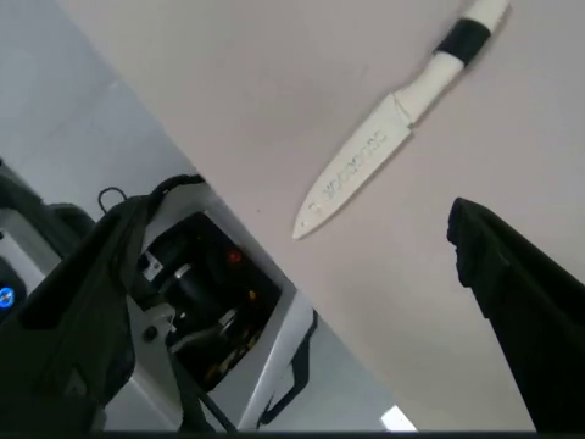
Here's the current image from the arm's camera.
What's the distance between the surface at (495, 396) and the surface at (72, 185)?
roughly 1232 mm
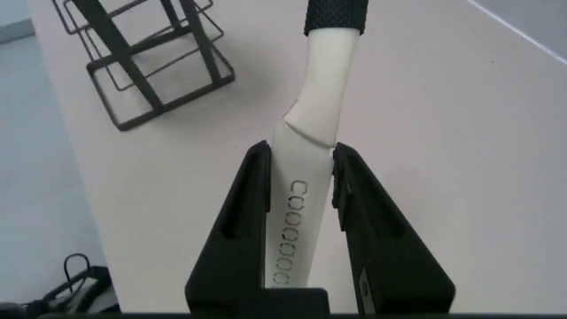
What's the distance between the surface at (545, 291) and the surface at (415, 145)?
roughly 162 mm
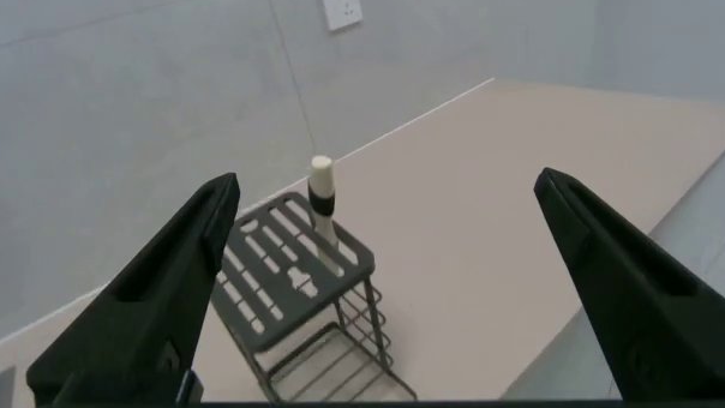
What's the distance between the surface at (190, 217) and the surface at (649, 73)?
roughly 1748 mm
